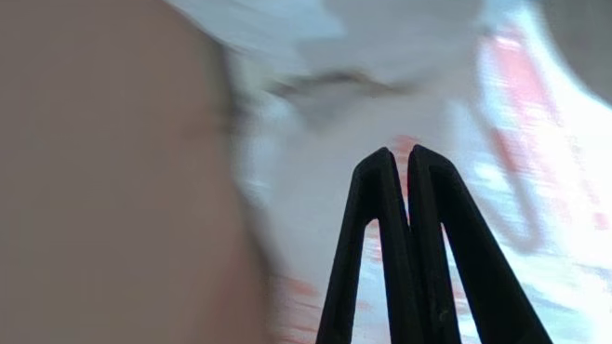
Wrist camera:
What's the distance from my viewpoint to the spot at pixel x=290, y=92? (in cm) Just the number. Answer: 50.5
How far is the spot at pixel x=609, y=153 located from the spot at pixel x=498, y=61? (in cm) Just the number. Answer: 11.3
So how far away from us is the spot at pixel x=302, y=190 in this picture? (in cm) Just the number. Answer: 46.3
